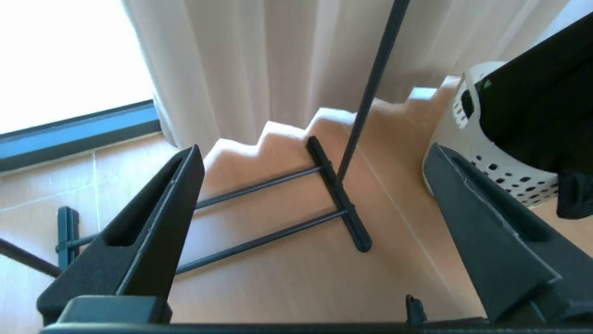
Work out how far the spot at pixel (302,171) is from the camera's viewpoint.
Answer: 98.2 cm
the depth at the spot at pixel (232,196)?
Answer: 92.0 cm
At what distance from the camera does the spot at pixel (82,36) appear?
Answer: 80.3 cm
